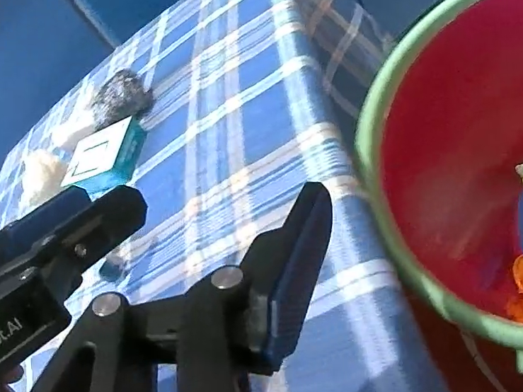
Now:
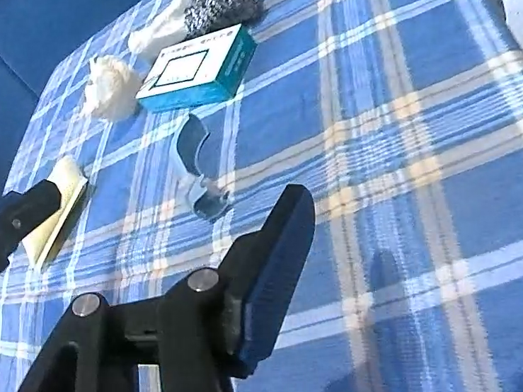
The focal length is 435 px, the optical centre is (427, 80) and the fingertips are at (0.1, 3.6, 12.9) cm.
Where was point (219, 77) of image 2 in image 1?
[115, 165]
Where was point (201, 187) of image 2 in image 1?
[103, 258]
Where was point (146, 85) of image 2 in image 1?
[67, 174]
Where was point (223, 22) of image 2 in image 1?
[120, 115]
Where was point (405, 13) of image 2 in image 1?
[248, 95]
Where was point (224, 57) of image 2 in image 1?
[119, 147]
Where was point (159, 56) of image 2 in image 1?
[76, 148]
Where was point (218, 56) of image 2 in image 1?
[114, 146]
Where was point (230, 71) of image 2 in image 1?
[124, 158]
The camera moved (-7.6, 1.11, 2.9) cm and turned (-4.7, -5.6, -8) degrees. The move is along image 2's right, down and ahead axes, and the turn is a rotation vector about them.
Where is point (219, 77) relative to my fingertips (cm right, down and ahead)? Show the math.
Same point in image 1: (115, 165)
Lens distortion: too large to triangulate
Estimated depth ≈ 24.2 cm
Right of the camera ≈ -12.6 cm
Down from the camera ≈ -0.2 cm
From the fingertips = (right, down, depth) − fingertips = (-12.6, -0.2, 24.2) − (0.1, 3.6, 12.9) = (-12.7, -3.8, 11.3) cm
Is that point where the fingertips would close? no
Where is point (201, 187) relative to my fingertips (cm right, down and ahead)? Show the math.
Same point in image 1: (103, 258)
Lens distortion: too large to triangulate
Estimated depth ≈ 18.5 cm
Right of the camera ≈ -10.9 cm
Down from the camera ≈ 5.2 cm
From the fingertips = (right, down, depth) − fingertips = (-10.9, 5.2, 18.5) − (0.1, 3.6, 12.9) = (-11.0, 1.6, 5.6) cm
Is that point where the fingertips would close? no
